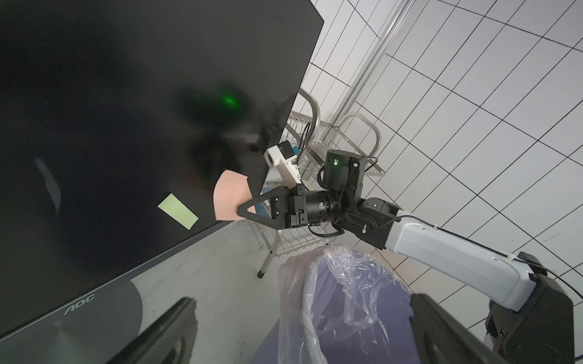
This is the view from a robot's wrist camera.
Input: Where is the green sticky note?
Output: The green sticky note is stuck on the black screen of the monitor.
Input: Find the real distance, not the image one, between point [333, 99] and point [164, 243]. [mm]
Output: 674 millimetres
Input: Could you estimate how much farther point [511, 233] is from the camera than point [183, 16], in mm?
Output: 387 millimetres
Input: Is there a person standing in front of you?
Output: No, there is no person in view.
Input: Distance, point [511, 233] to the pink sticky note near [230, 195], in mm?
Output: 692 millimetres
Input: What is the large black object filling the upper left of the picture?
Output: A computer monitor
